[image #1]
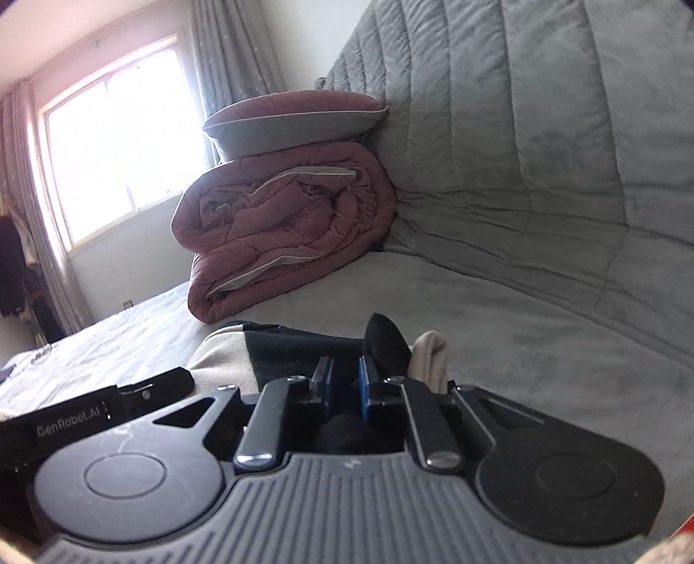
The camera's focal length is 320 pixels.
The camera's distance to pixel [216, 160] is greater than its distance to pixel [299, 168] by 131cm.
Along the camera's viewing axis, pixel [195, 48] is 163cm out.
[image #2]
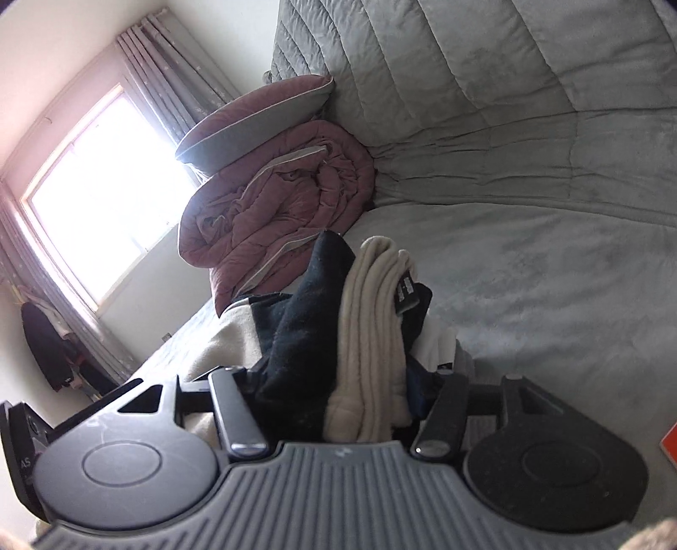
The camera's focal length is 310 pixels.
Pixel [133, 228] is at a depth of 215cm.
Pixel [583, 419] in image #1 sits 16cm from the camera.
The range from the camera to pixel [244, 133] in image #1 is 58cm.
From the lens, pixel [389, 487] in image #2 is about 5cm away.
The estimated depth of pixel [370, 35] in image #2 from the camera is 45cm.
